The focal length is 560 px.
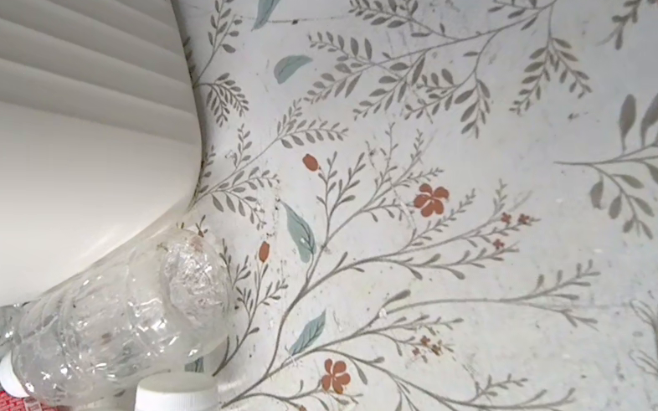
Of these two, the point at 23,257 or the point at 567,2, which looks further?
the point at 23,257

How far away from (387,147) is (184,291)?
118 millimetres

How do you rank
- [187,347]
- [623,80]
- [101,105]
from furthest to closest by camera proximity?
[187,347] > [101,105] > [623,80]

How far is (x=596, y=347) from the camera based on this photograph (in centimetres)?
21.0

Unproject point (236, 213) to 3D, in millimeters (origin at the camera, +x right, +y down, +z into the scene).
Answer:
(-51, 4, 299)

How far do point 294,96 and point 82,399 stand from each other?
187mm

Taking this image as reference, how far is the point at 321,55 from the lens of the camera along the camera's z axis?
0.901ft

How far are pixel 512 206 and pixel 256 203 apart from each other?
0.129 meters

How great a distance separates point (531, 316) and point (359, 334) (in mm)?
76

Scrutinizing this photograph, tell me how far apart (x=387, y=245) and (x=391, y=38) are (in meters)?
0.087

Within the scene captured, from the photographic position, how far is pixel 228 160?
304 millimetres

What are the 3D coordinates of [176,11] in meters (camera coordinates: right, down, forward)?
(-0.091, -0.107, 0.326)

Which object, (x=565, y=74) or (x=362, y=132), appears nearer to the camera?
(x=565, y=74)

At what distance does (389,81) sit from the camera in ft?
0.838

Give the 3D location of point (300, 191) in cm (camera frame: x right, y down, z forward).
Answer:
(-1.5, -0.7, 27.8)

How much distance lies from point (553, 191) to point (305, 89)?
0.405 feet

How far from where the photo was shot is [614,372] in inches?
8.15

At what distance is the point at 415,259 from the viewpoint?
24.6 cm

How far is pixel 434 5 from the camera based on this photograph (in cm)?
24.6

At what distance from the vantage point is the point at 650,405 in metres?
0.201

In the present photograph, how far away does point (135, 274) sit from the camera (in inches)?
10.48

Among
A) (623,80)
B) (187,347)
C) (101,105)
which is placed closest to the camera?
(623,80)
